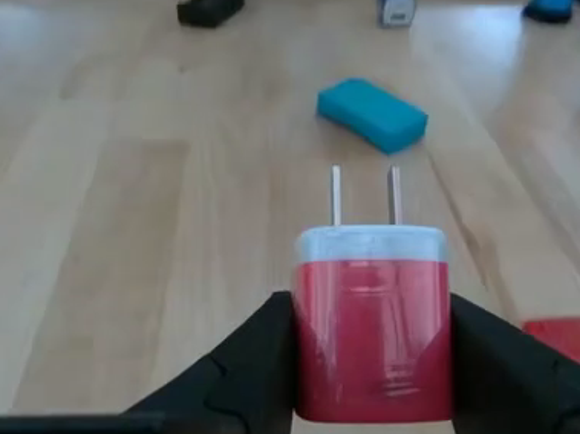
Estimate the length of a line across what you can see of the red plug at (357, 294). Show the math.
True size ≈ 2.8 cm
Edge pixels: (294, 296), (447, 292)
Size in the image = √((447 - 294)² + (296 - 292)²) = 153 px
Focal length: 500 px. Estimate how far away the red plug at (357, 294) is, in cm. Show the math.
Distance from the camera = focal length × true size / size in the image = 500 × 2.8 / 153 = 9.2 cm
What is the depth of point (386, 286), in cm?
8.7
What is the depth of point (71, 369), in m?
0.18
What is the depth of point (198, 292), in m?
0.21
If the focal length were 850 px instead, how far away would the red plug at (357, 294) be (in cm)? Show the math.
Distance from the camera = focal length × true size / size in the image = 850 × 2.8 / 153 = 15.6 cm
